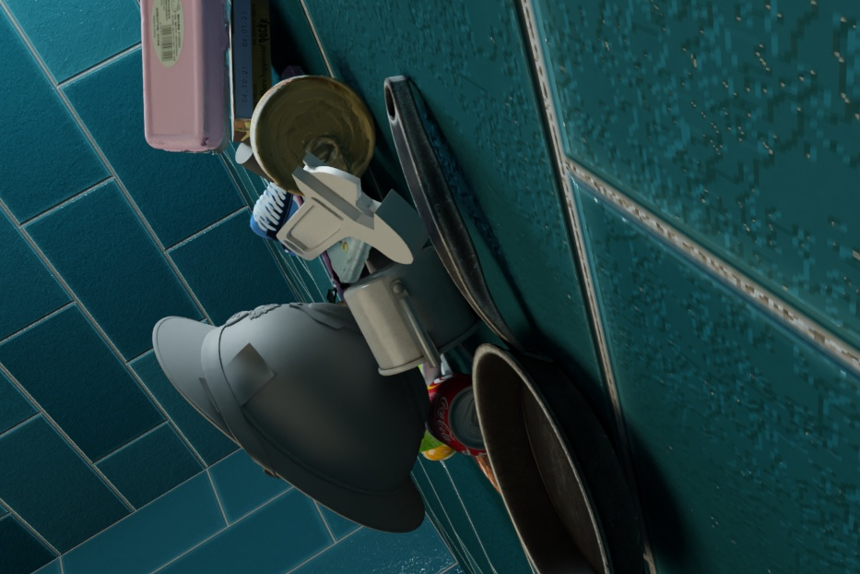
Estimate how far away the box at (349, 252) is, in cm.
73.7
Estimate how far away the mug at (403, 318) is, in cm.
61.3
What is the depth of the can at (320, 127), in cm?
61.0
